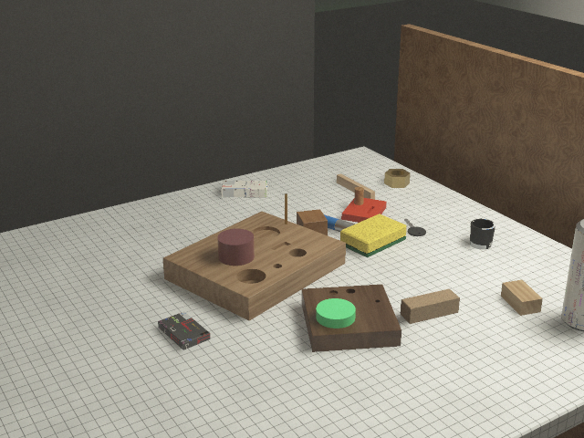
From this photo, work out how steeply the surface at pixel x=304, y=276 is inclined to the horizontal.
90 degrees.

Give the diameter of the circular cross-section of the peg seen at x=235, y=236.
5 centimetres.

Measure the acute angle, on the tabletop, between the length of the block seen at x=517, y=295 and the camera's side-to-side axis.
74 degrees.

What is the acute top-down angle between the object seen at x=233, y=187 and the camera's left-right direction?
1 degree.

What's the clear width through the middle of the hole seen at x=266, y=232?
4 centimetres.

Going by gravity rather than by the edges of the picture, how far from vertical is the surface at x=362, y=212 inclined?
89 degrees.

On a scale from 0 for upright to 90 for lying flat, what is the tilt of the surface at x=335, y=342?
0 degrees.

